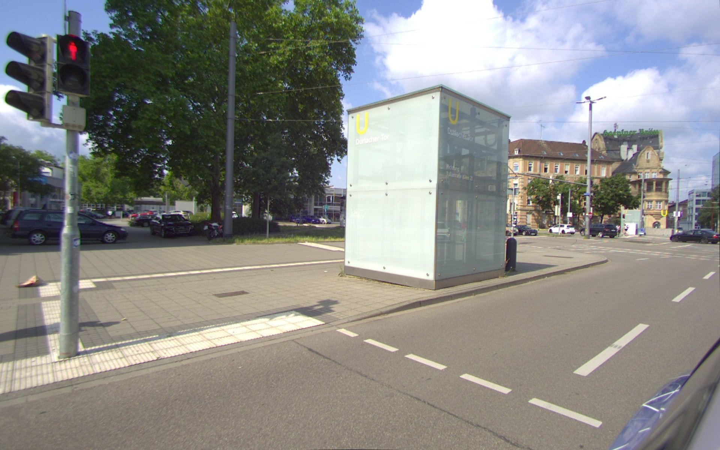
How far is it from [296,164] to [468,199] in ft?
105

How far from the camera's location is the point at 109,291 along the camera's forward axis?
7.47 metres

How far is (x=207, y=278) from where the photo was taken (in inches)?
360

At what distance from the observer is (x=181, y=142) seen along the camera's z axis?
19.7m

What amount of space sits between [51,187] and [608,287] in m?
88.6

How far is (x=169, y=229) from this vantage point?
2356cm

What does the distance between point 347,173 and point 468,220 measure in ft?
10.2

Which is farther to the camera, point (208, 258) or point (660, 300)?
point (208, 258)

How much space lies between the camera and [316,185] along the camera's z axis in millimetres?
42313

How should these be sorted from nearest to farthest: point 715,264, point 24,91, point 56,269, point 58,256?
1. point 24,91
2. point 56,269
3. point 58,256
4. point 715,264

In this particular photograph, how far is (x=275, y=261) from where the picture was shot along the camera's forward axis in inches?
479

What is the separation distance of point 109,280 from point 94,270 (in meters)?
1.62

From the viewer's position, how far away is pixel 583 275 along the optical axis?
36.6 feet

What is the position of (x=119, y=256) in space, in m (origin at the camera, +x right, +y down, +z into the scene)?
(-7.57, 1.11, 11.93)

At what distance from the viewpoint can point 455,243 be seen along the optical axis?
326 inches

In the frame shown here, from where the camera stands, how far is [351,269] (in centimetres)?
925

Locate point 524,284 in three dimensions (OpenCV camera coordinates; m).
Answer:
(4.22, 1.54, 9.28)

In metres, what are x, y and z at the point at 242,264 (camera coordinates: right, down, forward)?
(-3.41, 1.28, 11.24)

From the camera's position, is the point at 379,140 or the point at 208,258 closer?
the point at 379,140

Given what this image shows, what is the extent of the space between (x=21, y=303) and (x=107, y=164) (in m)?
19.4

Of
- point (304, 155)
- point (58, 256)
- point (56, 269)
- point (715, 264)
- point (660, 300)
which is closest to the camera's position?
point (660, 300)

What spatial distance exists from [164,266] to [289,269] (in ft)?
11.2

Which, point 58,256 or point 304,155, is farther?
point 304,155
